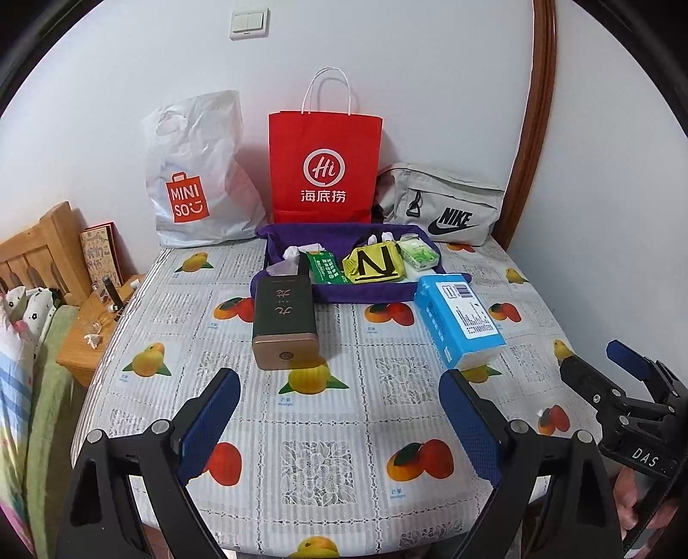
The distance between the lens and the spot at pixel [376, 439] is 10.9 inches.
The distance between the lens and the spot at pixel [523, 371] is 13.9 inches.
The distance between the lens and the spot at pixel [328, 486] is 9.1 inches.
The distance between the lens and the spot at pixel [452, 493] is 8.8 inches.
